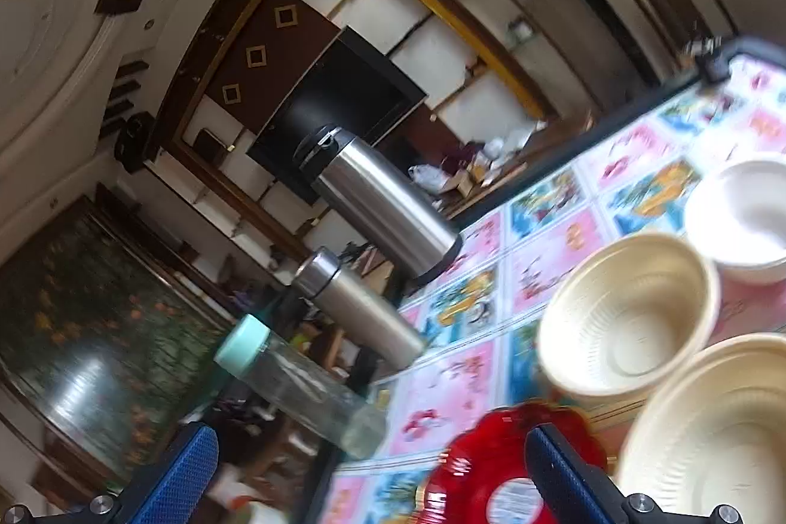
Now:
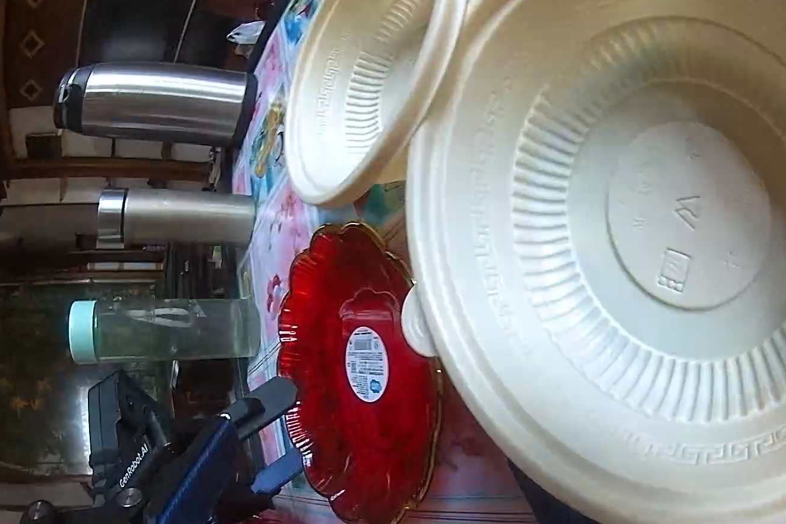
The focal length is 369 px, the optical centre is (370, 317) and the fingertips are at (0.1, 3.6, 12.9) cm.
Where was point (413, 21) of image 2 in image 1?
[644, 295]
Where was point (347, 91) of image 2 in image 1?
[584, 318]
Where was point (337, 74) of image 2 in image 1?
[583, 302]
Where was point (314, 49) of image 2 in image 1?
[580, 276]
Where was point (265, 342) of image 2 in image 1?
[385, 454]
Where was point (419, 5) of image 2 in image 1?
[654, 287]
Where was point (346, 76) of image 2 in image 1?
[588, 307]
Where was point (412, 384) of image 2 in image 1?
out of view
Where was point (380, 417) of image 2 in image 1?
out of view
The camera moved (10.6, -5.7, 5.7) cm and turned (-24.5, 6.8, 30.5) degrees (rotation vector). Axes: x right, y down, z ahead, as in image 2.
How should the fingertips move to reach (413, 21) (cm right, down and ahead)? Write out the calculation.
Same point in image 1: (644, 295)
Lens distortion: too large to triangulate
Estimated depth ≈ 14.4 cm
Right of the camera ≈ 2.2 cm
Down from the camera ≈ -15.4 cm
From the fingertips = (right, down, depth) − fingertips = (2.2, -15.4, 14.4) − (0.1, 3.6, 12.9) = (2.1, -19.0, 1.5) cm
Between the fingers? no
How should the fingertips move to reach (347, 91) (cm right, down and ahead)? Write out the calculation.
Same point in image 1: (584, 318)
Lens distortion: too large to triangulate
Estimated depth ≈ 18.8 cm
Right of the camera ≈ -1.3 cm
Down from the camera ≈ -13.4 cm
From the fingertips = (right, down, depth) − fingertips = (-1.3, -13.4, 18.8) − (0.1, 3.6, 12.9) = (-1.4, -17.0, 5.9) cm
Between the fingers? no
